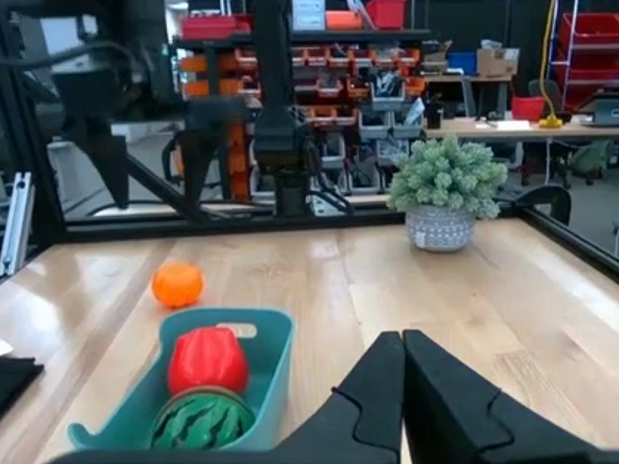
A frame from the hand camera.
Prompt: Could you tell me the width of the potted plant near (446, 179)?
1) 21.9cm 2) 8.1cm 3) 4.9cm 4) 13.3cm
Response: 4)

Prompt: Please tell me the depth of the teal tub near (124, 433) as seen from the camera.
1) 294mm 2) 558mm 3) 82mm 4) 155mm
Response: 1)

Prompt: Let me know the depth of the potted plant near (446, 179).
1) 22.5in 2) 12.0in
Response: 1)

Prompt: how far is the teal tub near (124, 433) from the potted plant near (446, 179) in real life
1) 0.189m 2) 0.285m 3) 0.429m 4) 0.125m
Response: 3)

